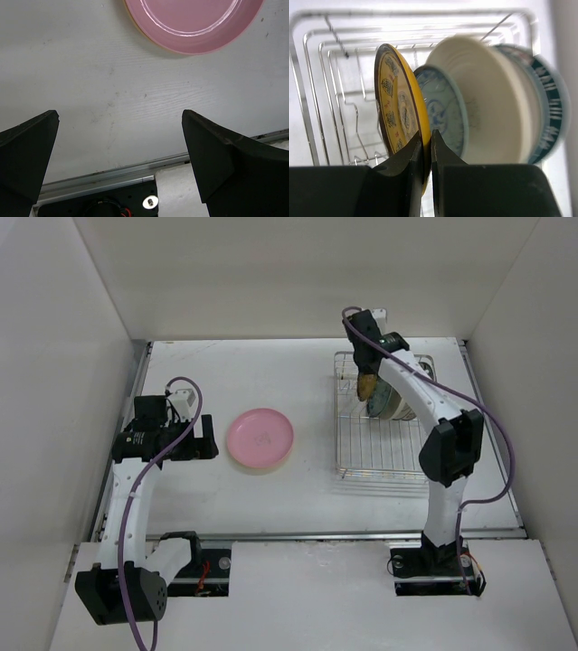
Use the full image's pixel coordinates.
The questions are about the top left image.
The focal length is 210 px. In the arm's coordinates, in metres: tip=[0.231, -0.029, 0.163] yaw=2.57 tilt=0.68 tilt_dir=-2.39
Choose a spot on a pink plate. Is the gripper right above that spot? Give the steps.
Pink plate: at (200, 3)
Spot straight below the gripper: (101, 78)
Gap right in the image ≈ 0.138 m
Gap up in the image ≈ 0.100 m
Image right, in the arm's axes = (cos(yaw), sin(yaw)) = (cos(2.57), sin(2.57)) = (-0.841, 0.541)
Image up, in the arm's axes = (-sin(yaw), cos(yaw)) = (-0.541, -0.841)
Move = gap right × image right + gap up × image up = 0.138 × (-0.841, 0.541) + 0.100 × (-0.541, -0.841) = (-0.170, -0.009) m
New position = tip + move = (0.231, -0.029) + (-0.170, -0.009) = (0.061, -0.038) m
Length of the move = √((-0.170)² + (-0.009)²) = 0.170 m
Lined up (within 0.02 m)? 0.170 ≥ 0.02, so no
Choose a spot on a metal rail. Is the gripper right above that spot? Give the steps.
Metal rail: at (114, 177)
Spot straight below the gripper: (101, 78)
Gap right in the image ≈ 0.016 m
Gap up in the image ≈ -0.168 m
Image right, in the arm's axes = (cos(yaw), sin(yaw)) = (cos(2.57), sin(2.57)) = (-0.841, 0.541)
Image up, in the arm's axes = (-sin(yaw), cos(yaw)) = (-0.541, -0.841)
Move = gap right × image right + gap up × image up = 0.016 × (-0.841, 0.541) + (-0.168) × (-0.541, -0.841) = (0.077, 0.150) m
New position = tip + move = (0.231, -0.029) + (0.077, 0.150) = (0.308, 0.121) m
Length of the move = √(0.077² + 0.150²) = 0.169 m
Lined up (within 0.02 m)? 0.169 ≥ 0.02, so no
